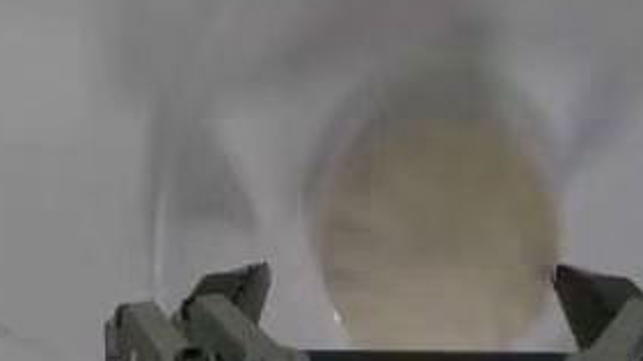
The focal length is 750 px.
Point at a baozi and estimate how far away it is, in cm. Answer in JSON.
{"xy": [435, 229], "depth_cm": 26.0}
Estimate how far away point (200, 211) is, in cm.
24.6
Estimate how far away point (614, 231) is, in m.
0.272
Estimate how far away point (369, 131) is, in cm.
25.7
